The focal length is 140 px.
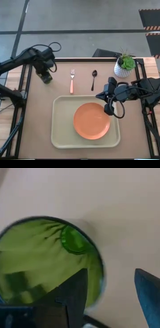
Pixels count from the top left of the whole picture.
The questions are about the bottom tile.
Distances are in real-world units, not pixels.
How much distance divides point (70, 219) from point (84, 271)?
0.751 feet

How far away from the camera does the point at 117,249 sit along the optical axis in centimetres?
30.5

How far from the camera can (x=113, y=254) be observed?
0.310m

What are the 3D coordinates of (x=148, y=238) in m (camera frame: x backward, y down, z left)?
(-0.282, -0.019, -0.142)

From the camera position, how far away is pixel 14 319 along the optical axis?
0.123ft

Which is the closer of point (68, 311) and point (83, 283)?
point (68, 311)

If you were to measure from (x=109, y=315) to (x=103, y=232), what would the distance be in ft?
0.681

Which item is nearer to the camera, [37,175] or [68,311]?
[68,311]

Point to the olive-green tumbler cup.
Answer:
(44,258)

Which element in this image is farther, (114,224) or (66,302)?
(114,224)

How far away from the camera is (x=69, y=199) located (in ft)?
0.992

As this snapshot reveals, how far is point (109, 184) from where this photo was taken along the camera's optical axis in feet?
0.901

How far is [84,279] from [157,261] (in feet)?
0.838

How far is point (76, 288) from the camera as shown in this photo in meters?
0.073

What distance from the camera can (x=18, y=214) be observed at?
1.115 feet

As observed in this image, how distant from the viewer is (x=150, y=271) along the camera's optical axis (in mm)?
298

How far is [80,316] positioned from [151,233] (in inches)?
9.97

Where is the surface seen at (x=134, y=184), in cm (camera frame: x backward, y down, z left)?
(-26.3, -12.1, -10.4)
